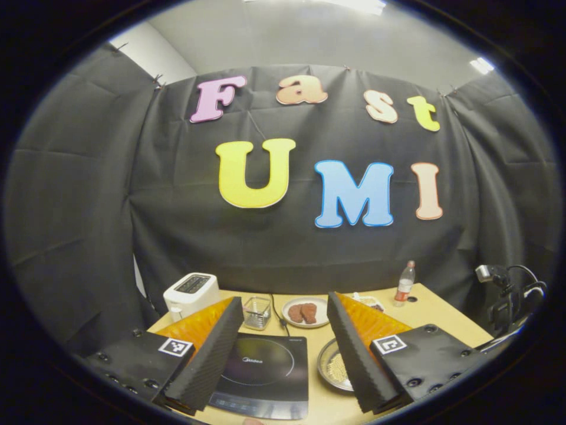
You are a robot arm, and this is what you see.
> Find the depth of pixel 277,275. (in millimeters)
828 mm
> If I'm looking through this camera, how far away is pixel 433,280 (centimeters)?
78.5 cm
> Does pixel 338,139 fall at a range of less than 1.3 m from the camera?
Yes
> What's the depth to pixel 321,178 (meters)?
0.772 m
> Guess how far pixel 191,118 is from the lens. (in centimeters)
77.9 cm
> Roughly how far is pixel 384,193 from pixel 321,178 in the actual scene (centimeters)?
30.8 cm
